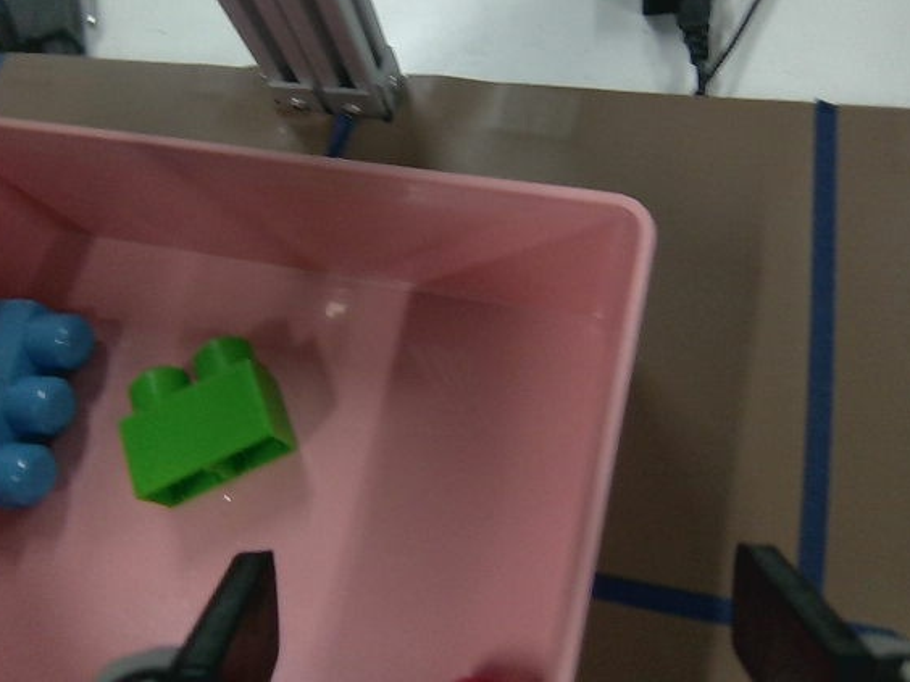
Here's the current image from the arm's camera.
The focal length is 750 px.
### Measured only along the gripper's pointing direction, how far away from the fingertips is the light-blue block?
7.2 inches.

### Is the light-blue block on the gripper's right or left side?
Left.

